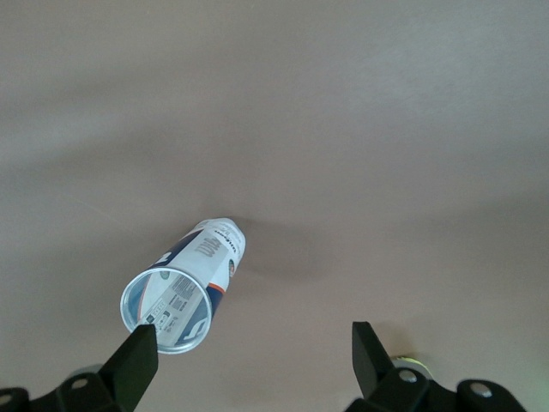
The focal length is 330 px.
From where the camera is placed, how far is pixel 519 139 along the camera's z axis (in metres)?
0.425

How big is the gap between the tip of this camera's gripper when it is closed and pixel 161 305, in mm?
183

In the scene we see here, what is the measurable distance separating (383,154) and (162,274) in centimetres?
31.0

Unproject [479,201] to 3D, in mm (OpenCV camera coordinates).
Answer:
(273, -8, 443)

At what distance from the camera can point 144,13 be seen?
42.2cm

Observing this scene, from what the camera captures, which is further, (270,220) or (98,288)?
(98,288)

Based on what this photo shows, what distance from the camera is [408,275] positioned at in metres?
0.469

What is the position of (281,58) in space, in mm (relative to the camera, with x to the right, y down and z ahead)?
(7, -190, 424)

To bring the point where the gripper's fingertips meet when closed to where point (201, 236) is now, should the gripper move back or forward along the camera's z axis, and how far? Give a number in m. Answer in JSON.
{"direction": "forward", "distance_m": 0.196}

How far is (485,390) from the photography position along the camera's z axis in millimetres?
93

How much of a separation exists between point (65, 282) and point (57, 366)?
15.0 centimetres

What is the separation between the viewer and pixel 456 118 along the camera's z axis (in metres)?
0.425

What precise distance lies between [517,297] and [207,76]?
525mm

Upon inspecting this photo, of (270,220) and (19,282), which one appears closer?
(270,220)

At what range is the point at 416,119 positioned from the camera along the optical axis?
42.8 centimetres

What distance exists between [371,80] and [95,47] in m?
0.362

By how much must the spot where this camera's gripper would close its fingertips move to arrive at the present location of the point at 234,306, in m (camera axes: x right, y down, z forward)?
(-0.051, 0.088, 0.330)

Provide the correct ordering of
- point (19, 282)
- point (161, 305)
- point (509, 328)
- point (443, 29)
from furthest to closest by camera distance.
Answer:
point (19, 282) > point (509, 328) > point (443, 29) > point (161, 305)

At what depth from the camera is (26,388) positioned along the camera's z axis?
545 mm

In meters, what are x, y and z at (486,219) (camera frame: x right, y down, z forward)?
(0.285, 0.016, 0.447)

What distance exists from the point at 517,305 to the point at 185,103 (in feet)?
1.774

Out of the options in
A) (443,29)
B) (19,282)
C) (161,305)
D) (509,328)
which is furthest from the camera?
(19,282)

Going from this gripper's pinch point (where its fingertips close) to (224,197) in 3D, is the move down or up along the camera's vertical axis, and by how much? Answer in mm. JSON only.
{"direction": "up", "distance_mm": 73}

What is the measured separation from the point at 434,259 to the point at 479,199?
0.100m

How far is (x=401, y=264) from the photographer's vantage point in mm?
466

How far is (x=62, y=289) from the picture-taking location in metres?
0.507

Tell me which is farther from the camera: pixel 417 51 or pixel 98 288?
pixel 98 288
